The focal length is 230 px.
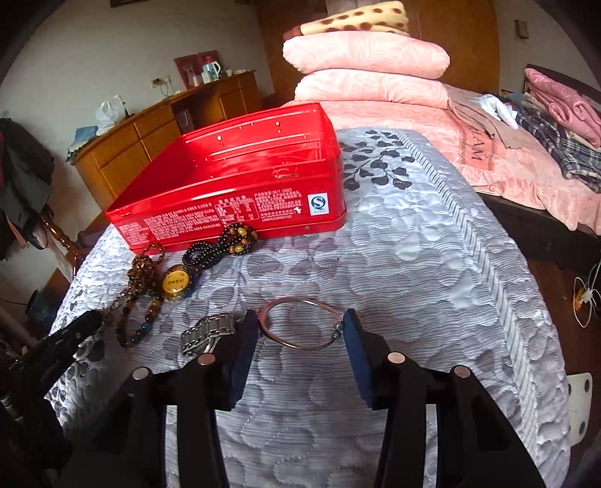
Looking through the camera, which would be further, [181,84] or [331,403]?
[181,84]

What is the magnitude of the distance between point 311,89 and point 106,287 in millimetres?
944

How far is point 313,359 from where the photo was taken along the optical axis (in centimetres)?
12.8

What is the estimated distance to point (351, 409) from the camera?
10.3 cm

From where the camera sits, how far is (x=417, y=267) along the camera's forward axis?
158 millimetres

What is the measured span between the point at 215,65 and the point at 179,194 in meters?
2.517

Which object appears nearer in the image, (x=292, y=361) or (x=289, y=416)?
(x=289, y=416)

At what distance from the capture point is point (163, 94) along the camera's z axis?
1.568m

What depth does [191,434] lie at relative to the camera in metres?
0.042

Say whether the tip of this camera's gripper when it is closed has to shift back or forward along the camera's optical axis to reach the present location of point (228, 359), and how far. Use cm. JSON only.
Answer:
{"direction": "back", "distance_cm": 5.2}

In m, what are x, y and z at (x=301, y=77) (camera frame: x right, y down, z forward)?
(0.015, -2.947, 2.970)

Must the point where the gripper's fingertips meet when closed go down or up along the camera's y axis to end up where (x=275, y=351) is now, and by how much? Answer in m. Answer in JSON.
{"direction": "down", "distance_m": 0.023}

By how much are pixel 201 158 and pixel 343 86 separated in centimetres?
68.2

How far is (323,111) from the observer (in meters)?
0.259

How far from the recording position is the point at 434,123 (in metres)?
0.554

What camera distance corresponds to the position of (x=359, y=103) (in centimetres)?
70.6

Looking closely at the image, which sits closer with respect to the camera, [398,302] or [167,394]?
[167,394]

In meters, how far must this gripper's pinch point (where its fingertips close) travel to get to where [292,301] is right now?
0.030

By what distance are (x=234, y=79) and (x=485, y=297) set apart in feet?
9.068

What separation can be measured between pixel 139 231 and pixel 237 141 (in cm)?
23.1

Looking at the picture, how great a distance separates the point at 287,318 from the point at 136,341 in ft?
0.431

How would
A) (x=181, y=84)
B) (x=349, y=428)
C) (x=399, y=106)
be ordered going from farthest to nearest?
(x=181, y=84) → (x=399, y=106) → (x=349, y=428)

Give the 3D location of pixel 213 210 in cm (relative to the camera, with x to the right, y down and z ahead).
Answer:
(-7.3, -3.8, 18.0)

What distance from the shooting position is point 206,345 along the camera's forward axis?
0.133 meters

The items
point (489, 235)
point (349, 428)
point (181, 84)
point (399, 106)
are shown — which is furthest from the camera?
point (181, 84)

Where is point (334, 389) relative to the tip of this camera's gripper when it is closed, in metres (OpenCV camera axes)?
(0.018, 0.039, -0.016)

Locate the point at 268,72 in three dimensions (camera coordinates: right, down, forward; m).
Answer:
(-0.572, -3.190, 3.055)
